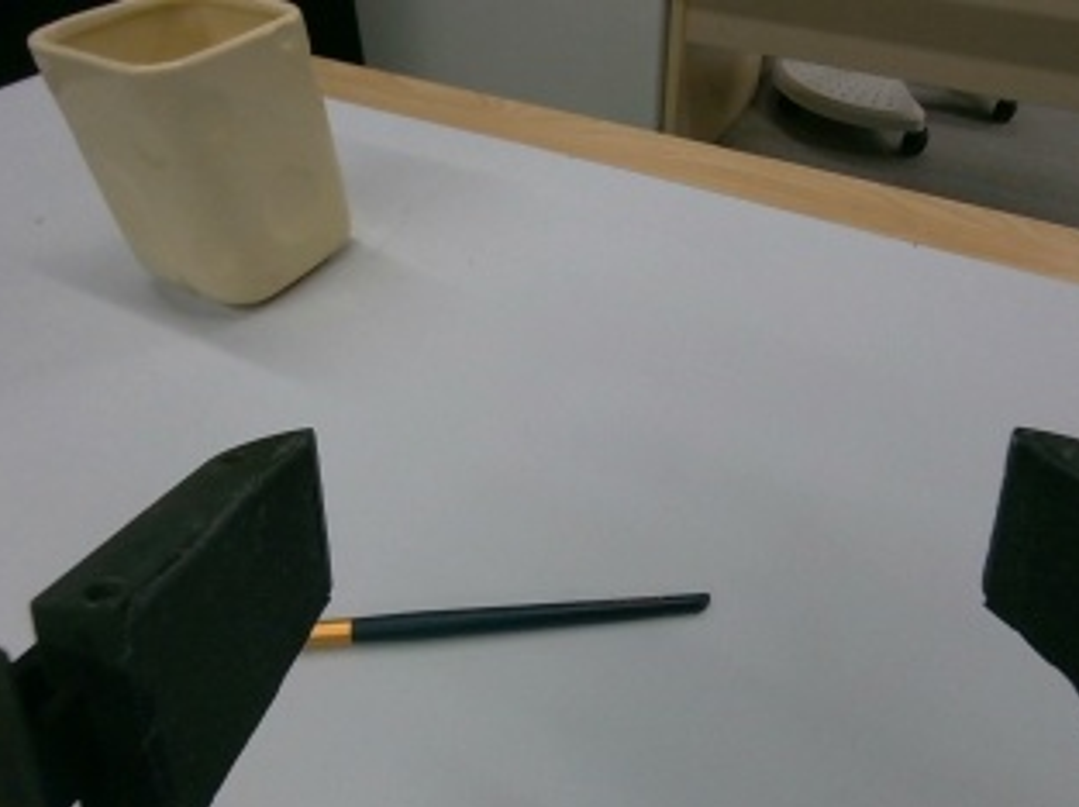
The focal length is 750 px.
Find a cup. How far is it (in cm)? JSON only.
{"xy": [198, 139], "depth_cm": 27.8}
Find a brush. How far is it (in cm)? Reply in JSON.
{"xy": [525, 615], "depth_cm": 22.4}
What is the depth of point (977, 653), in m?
0.218
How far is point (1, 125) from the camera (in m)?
0.480
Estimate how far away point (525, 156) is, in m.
0.444
